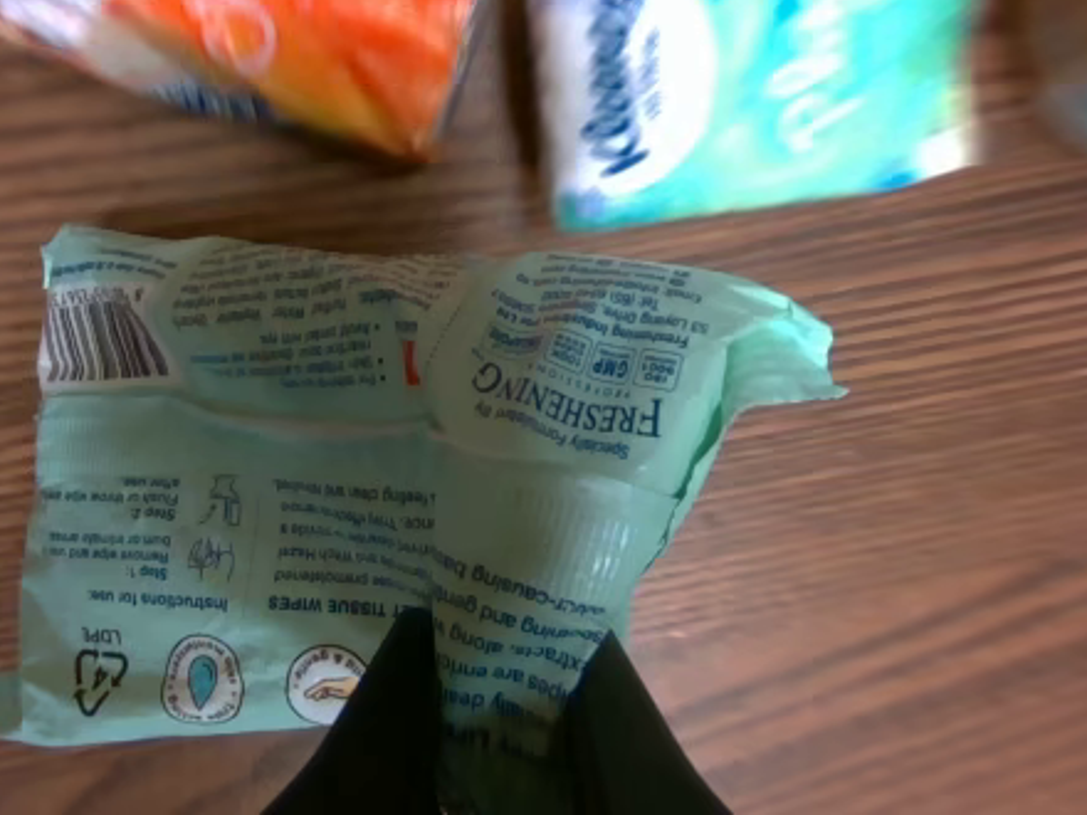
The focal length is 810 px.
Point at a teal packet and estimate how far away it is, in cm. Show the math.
Location: (752, 75)
Edge pixels: (537, 77), (967, 77)
Size in the image = 967 - 537 = 430 px
Actual size ≈ 7.1 cm
Distance from the camera = focal length × actual size / size in the image = 810 × 7.1 / 430 = 13.4 cm
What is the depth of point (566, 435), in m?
0.083
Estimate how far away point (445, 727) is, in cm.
6.8
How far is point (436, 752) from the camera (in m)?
0.065
